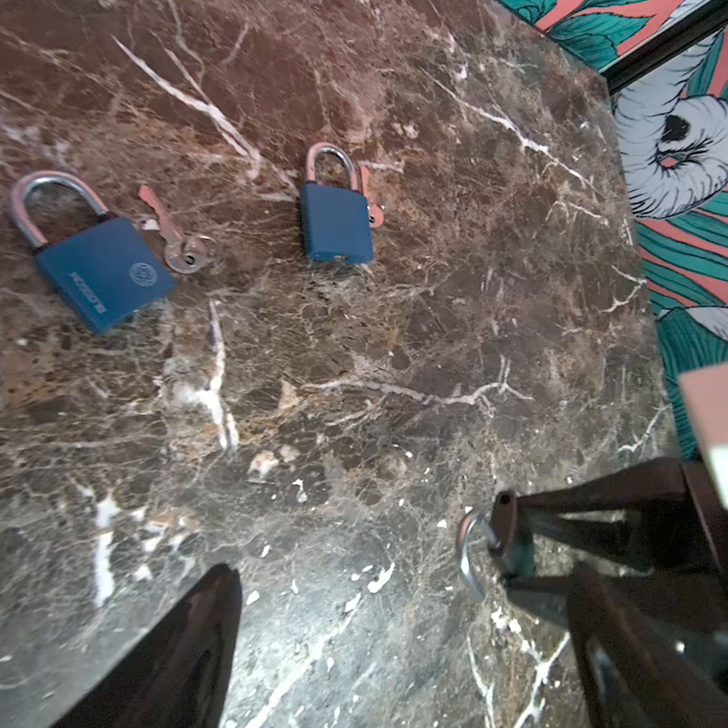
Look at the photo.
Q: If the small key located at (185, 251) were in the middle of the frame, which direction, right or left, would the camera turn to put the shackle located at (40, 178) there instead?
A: Left
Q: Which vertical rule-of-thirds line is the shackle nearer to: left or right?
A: Left
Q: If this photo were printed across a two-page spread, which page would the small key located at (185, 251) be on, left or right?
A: Left
